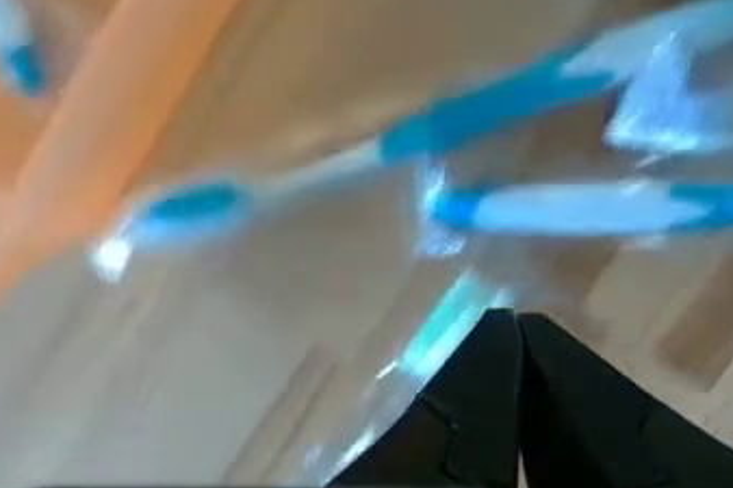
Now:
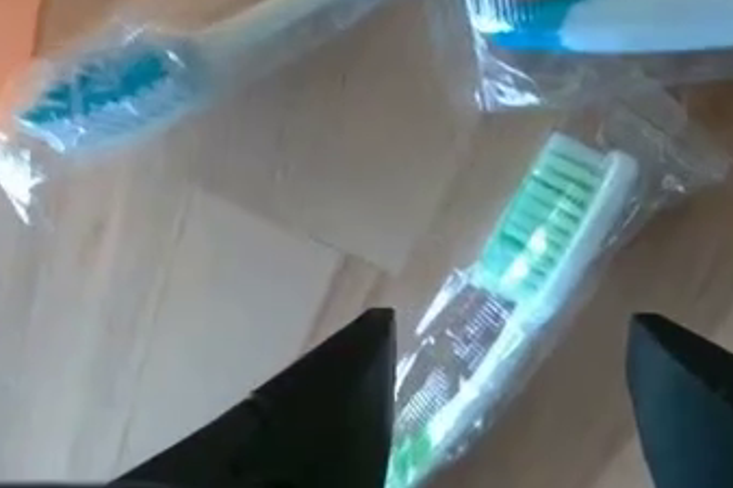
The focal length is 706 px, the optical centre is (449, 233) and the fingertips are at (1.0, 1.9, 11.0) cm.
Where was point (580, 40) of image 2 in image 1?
[483, 221]
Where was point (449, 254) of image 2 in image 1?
[385, 350]
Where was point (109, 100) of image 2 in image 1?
[194, 212]
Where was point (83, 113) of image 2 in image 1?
[170, 218]
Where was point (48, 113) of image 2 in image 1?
[155, 211]
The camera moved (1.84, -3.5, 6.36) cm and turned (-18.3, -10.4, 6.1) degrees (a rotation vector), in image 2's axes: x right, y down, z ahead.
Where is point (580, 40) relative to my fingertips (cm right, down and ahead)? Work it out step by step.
In image 1: (483, 221)
Lens distortion: small
With the camera's turn undone = (483, 221) rotated by (18.3, 10.4, -6.1) degrees = (607, -29)
Shift in y = -29 − 40 = -69 px
Pixels from centre = -29 − 233 = -262 px
Depth = (focal length × move down − pixels from centre × move ahead) / shift = (706 × (-3.5) − (-262) × 6.36) / (-69) = (-2471 − (-1666.32)) / (-69) = -804.68 / (-69) = 11.7 cm
Right of the camera = (x − centre x) × depth / focal length = (580 − 449) × 11.7 / 706 = 2.2 cm
Down from the camera = (y − centre y) × depth / focal length = (40 − 233) × 11.7 / 706 = -3.2 cm
From the fingertips = (right, down, depth) − fingertips = (2.2, -3.2, 11.7) − (1.0, 1.9, 11.0) = (1.2, -5.1, 0.7) cm
Would closing now pinch that exact spot? no
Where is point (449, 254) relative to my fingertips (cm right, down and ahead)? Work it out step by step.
In image 1: (385, 350)
Lens distortion: small
With the camera's turn undone = (385, 350) rotated by (18.3, 10.4, -6.1) degrees = (515, 122)
Shift in y = 122 − 254 = -132 px
Pixels from centre = 122 − 233 = -111 px
Depth = (focal length × move down − pixels from centre × move ahead) / shift = (706 × (-3.5) − (-111) × 6.36) / (-132) = (-2471 − (-705.96)) / (-132) = -1765.04 / (-132) = 13.4 cm
Right of the camera = (x − centre x) × depth / focal length = (449 − 449) × 13.4 / 706 = 0.0 cm
Down from the camera = (y − centre y) × depth / focal length = (254 − 233) × 13.4 / 706 = 0.4 cm
From the fingertips = (right, down, depth) − fingertips = (0.0, 0.4, 13.4) − (1.0, 1.9, 11.0) = (-1.0, -1.5, 2.4) cm
Would closing now pinch that exact spot? no
